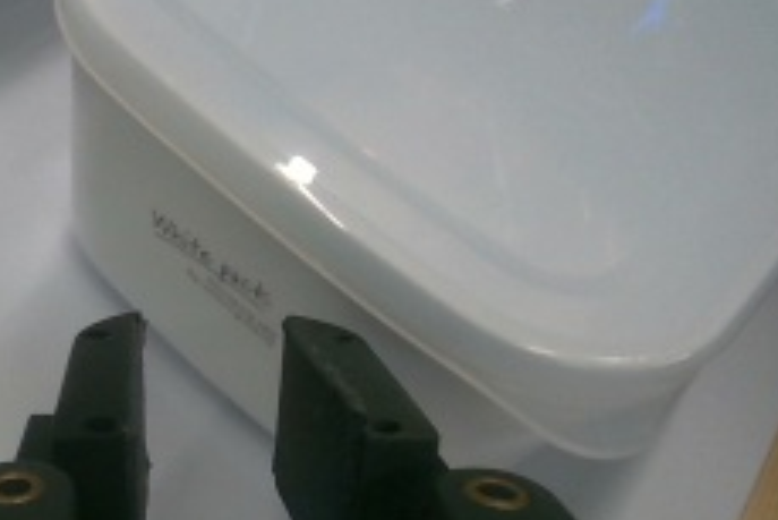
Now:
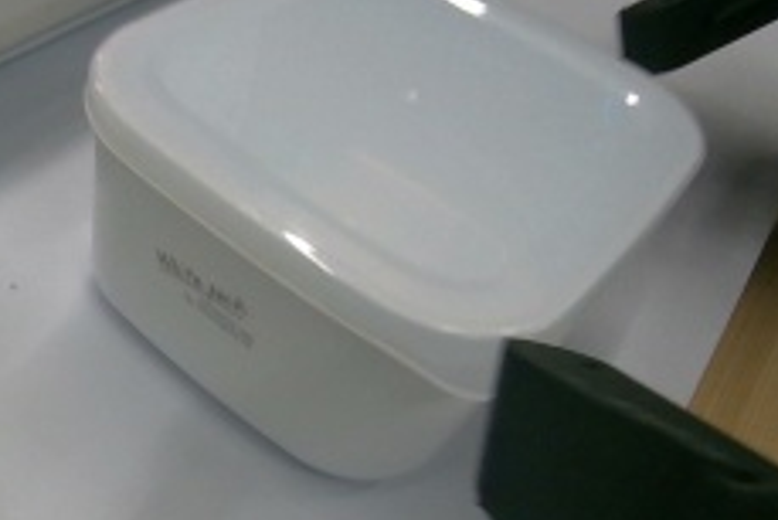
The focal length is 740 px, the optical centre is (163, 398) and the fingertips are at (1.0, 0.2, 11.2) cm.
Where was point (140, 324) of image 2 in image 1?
[131, 295]
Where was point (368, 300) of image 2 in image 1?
[433, 302]
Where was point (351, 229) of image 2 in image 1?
[412, 192]
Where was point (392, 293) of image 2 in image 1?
[467, 294]
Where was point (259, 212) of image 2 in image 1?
[287, 166]
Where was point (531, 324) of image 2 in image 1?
[661, 353]
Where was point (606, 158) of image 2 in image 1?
[771, 107]
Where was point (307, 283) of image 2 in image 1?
[348, 271]
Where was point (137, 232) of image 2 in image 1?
[126, 182]
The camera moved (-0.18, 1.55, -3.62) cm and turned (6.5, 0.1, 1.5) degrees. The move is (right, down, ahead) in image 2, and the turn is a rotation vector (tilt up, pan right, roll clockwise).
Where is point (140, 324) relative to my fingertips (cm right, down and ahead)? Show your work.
Match in image 1: (131, 295)
Lens distortion: small
With the camera's turn undone = (131, 295) rotated by (-6.5, -0.1, -1.5) degrees = (128, 380)
Parallax in y = 380 - 324 = 56 px
Pixels from centre = 380 - 398 = -18 px
Depth = (focal length · move down - pixels from centre · move ahead) / parallax = (740 · 1.55 - (-18) · (-3.62)) / 56 = (1147 - 65.16) / 56 = 1081.84 / 56 = 19.3 cm
Right of the camera = (x - centre x) · depth / focal length = (140 - 163) · 19.3 / 740 = -0.6 cm
Down from the camera = (y - centre y) · depth / focal length = (324 - 398) · 19.3 / 740 = -1.9 cm
Offset = (right, down, depth) - fingertips = (-0.6, -1.9, 19.3) - (1.0, 0.2, 11.2) = (-1.6, -2.1, 8.1) cm
Between the fingers? no
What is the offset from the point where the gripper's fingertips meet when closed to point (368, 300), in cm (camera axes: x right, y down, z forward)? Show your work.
Match in image 1: (433, 302)
Lens distortion: small
With the camera's turn undone = (433, 302) rotated by (-6.5, -0.1, -1.5) degrees = (428, 380)
Parallax in y = 380 - 300 = 80 px
Pixels from centre = 380 - 398 = -18 px
Depth = (focal length · move down - pixels from centre · move ahead) / parallax = (740 · 1.55 - (-18) · (-3.62)) / 80 = (1147 - 65.16) / 80 = 1081.84 / 80 = 13.5 cm
Right of the camera = (x - centre x) · depth / focal length = (368 - 163) · 13.5 / 740 = 3.7 cm
Down from the camera = (y - centre y) · depth / focal length = (300 - 398) · 13.5 / 740 = -1.8 cm
Offset = (right, down, depth) - fingertips = (3.7, -1.8, 13.5) - (1.0, 0.2, 11.2) = (2.7, -2.0, 2.3) cm
Between the fingers? no
